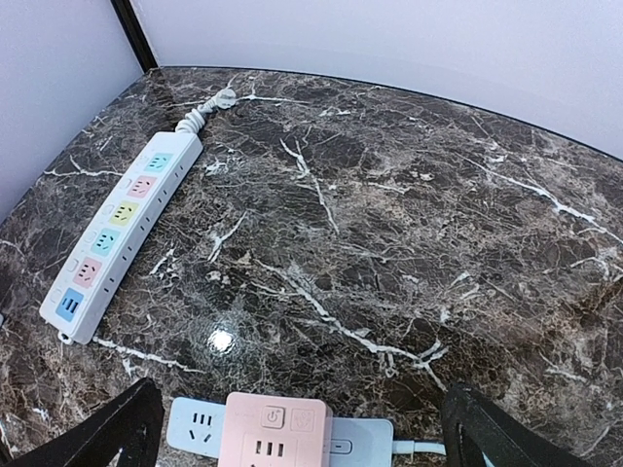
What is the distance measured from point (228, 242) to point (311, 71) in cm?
36.8

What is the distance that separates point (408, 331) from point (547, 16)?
42.4 cm

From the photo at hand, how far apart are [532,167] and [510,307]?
0.200 metres

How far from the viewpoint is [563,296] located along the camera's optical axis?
25.6 cm

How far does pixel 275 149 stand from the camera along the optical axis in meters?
0.422

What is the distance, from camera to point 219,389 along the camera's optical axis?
0.263 meters

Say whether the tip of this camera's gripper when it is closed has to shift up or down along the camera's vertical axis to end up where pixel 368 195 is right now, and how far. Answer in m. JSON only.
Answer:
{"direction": "up", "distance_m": 0.095}

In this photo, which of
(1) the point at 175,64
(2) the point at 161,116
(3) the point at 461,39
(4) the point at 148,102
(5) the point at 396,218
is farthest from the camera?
(1) the point at 175,64

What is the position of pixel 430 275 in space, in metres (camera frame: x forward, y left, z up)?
(0.295, -0.120, -0.039)

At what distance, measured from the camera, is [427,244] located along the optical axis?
314mm

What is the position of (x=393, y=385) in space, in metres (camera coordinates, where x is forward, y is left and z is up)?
(0.246, -0.074, -0.123)

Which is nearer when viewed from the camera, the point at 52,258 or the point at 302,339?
the point at 302,339

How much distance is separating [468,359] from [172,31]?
2.547 feet

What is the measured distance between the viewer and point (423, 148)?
38.7cm

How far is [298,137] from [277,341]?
0.873ft

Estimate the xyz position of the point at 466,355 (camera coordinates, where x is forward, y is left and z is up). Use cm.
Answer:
(24.8, -14.0, -10.3)

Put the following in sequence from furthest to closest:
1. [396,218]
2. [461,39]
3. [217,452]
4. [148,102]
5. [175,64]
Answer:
[175,64], [148,102], [461,39], [396,218], [217,452]

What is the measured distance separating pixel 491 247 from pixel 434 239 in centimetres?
6.1

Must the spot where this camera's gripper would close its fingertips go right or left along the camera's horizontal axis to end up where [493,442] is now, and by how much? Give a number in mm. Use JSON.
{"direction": "right", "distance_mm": 47}

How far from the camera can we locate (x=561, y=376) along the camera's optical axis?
0.217m

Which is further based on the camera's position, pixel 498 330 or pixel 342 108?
pixel 342 108

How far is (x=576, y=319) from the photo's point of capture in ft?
0.788

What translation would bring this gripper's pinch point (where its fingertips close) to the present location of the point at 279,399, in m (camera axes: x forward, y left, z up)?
(0.081, 0.013, -0.042)

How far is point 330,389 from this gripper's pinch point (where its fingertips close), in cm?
17.6

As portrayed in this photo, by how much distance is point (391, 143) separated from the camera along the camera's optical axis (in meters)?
0.400

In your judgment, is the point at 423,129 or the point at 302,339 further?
the point at 423,129

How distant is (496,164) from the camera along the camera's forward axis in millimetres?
359
